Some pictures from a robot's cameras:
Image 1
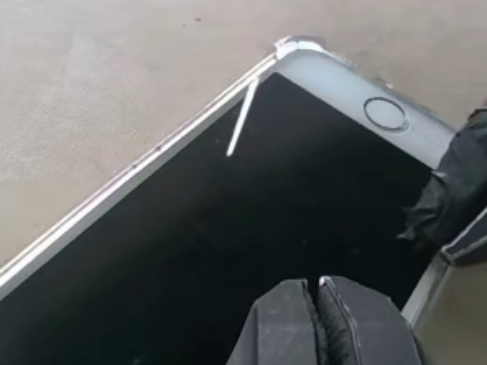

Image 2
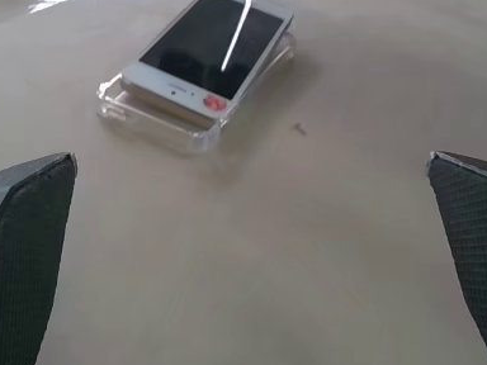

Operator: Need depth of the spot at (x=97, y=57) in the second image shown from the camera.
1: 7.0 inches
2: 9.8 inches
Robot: 2
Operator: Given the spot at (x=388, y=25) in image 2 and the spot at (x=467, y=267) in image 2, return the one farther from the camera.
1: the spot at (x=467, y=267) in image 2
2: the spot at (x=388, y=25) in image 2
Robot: 2
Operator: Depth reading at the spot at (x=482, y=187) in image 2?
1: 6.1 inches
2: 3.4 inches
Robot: 2
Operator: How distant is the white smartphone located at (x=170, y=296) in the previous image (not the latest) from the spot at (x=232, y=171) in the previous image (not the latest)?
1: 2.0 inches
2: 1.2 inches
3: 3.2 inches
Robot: 2
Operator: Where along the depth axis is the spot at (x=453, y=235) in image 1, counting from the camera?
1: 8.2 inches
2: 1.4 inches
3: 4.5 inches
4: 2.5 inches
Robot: 3
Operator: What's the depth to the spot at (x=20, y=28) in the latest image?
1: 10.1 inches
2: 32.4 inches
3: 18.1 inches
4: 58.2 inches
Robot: 1
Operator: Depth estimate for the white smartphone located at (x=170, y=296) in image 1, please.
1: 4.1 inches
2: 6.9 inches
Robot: 1
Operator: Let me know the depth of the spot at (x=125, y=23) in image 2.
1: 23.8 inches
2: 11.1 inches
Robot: 2
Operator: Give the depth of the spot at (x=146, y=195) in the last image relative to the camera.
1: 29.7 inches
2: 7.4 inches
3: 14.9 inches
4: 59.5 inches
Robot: 2
